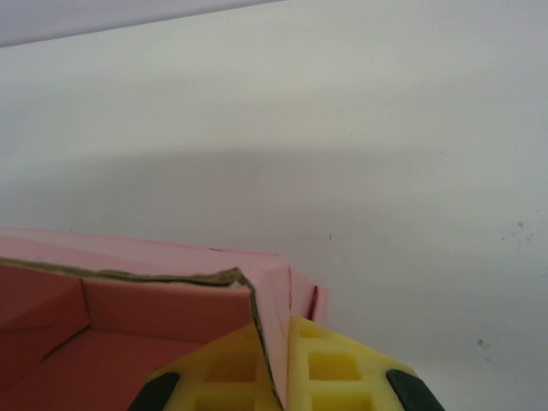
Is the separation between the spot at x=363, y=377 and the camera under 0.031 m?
Nope
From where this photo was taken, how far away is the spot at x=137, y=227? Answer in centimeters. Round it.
24 cm
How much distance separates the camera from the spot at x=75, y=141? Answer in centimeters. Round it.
29 cm
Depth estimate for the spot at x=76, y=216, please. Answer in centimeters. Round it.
25 cm
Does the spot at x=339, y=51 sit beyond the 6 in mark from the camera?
Yep
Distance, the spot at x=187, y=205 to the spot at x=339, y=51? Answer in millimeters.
183 mm
